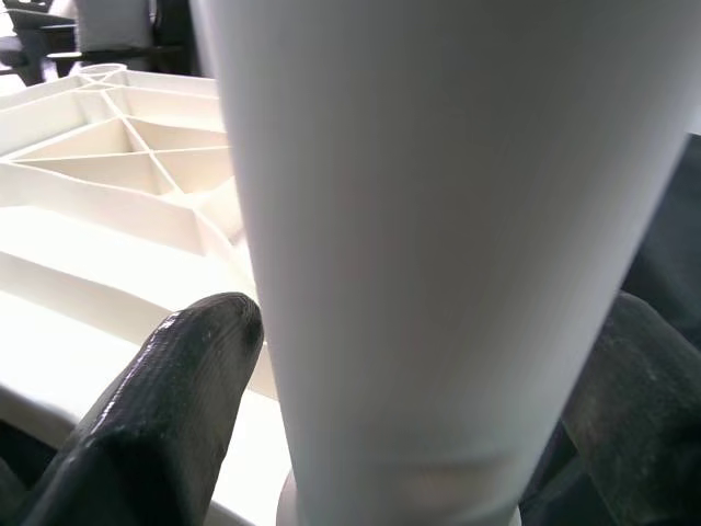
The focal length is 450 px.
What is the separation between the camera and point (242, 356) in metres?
0.083

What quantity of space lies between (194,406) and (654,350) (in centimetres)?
6.8

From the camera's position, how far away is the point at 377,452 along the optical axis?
6.3cm

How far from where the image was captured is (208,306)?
0.288ft

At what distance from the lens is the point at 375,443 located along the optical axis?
0.204 feet

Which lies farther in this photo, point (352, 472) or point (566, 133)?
point (352, 472)

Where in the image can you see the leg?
(437, 220)

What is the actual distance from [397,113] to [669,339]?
0.059 metres

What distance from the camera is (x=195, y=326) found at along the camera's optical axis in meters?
0.074

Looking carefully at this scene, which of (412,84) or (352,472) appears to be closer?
(412,84)

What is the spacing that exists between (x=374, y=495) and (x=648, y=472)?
0.039m

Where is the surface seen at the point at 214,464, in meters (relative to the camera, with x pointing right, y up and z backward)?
(-0.021, -0.032, -0.069)

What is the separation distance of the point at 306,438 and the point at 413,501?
0.065 ft

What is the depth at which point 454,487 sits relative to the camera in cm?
6.7

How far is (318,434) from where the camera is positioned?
64 mm

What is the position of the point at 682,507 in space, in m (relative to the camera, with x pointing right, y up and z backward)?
(0.048, -0.036, -0.064)

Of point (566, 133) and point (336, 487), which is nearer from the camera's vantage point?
point (566, 133)

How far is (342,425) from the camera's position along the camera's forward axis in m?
0.062
